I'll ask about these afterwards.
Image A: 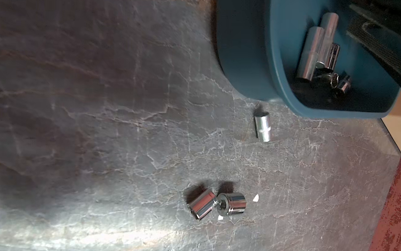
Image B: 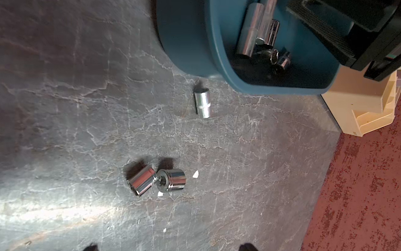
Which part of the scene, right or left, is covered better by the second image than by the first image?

right

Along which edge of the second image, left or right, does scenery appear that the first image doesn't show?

right

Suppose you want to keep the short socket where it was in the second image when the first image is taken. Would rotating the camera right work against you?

no

